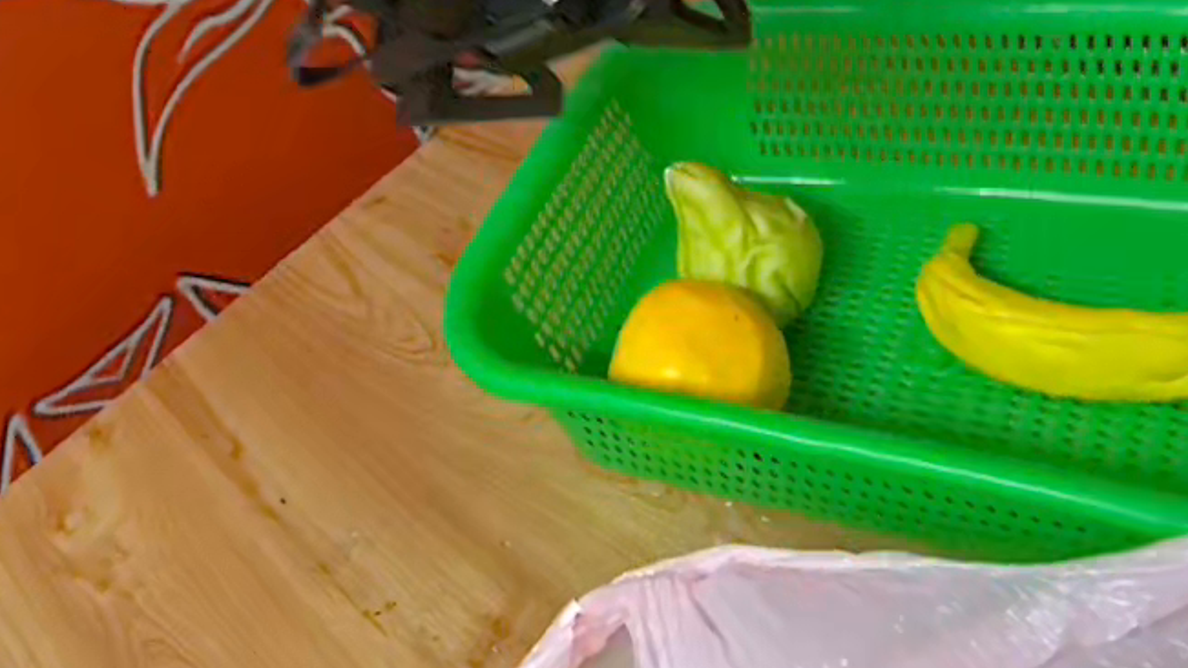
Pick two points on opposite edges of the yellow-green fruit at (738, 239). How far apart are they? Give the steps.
Real span ≈ 7.2 cm
Edge pixels: (674, 210), (819, 276)
Span in the image = √((819 - 674)² + (276 - 210)²) = 159 px
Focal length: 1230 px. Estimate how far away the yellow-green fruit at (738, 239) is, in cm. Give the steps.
Distance = focal length × real span / span in the image = 1230 × 7.2 / 159 = 55.7 cm
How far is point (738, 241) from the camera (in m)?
0.565
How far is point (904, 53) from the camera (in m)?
0.605
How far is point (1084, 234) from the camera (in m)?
0.570
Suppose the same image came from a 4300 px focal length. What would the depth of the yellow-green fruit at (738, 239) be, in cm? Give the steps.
Distance = focal length × real span / span in the image = 4300 × 7.2 / 159 = 194.7 cm
